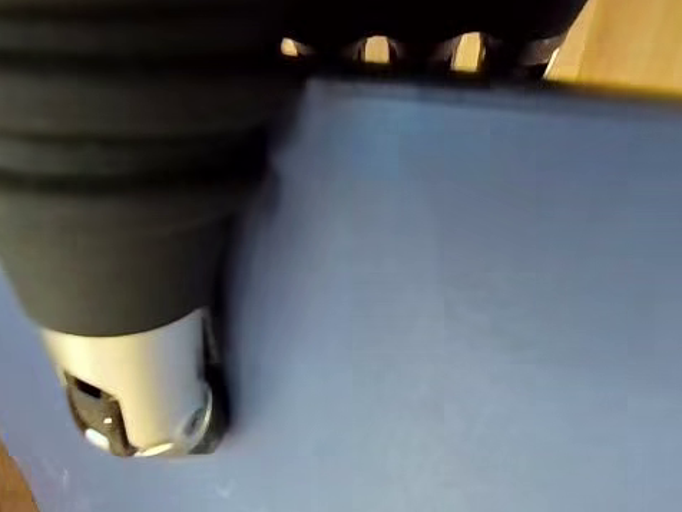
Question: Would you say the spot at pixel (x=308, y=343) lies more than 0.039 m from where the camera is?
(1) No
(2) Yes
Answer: (2)

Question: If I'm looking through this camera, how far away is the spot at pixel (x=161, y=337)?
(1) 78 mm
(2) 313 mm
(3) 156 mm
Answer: (1)

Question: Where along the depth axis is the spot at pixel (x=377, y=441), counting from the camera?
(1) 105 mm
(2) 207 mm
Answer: (1)

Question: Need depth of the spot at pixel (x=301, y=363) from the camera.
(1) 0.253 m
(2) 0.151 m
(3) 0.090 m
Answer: (3)

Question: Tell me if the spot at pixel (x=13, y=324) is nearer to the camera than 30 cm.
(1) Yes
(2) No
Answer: (1)

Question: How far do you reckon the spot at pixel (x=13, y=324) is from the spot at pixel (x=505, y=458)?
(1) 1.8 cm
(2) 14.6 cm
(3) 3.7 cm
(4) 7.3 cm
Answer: (2)

